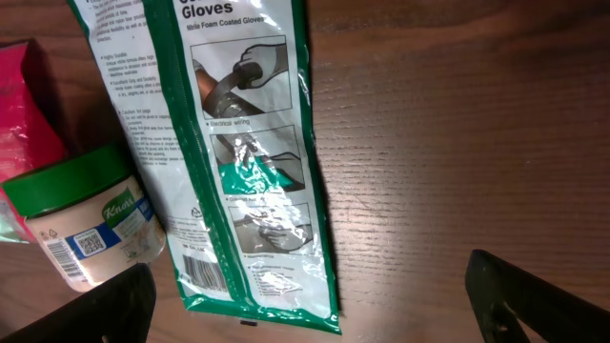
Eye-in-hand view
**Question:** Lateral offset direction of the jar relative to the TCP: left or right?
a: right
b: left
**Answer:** b

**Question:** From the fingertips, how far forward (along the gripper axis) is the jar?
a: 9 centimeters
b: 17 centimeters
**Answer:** a

